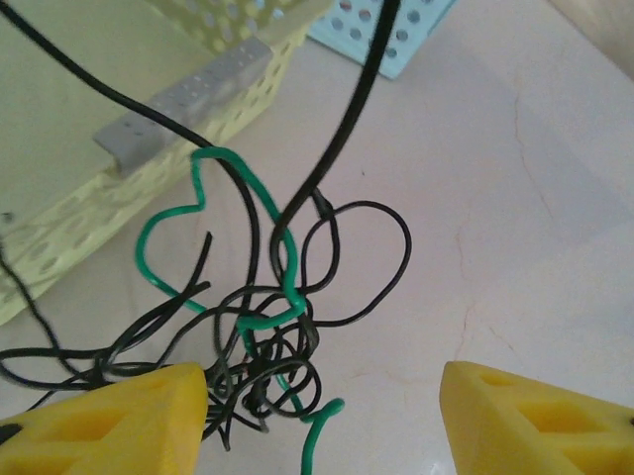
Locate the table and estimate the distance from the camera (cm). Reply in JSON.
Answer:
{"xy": [514, 198], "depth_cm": 30.0}

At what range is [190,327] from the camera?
0.174 meters

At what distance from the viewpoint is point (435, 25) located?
262 millimetres

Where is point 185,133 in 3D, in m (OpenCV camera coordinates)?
(-0.045, -0.035, 0.131)

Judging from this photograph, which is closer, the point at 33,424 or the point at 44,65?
the point at 33,424

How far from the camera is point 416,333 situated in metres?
0.219

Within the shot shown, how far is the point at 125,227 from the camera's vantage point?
0.617 ft

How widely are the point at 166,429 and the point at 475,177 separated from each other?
0.914 feet

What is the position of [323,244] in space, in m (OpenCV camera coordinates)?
(0.003, 0.005, 0.223)

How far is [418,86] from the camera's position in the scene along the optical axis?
1.046ft

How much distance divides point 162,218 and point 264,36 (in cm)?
9.8

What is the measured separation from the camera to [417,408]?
200 mm

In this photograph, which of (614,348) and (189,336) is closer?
(189,336)

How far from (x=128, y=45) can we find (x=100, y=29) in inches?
0.71

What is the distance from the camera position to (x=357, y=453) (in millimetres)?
180

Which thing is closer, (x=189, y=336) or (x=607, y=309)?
(x=189, y=336)

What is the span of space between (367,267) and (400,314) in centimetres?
3.2

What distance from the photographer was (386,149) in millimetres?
274

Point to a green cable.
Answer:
(198, 188)
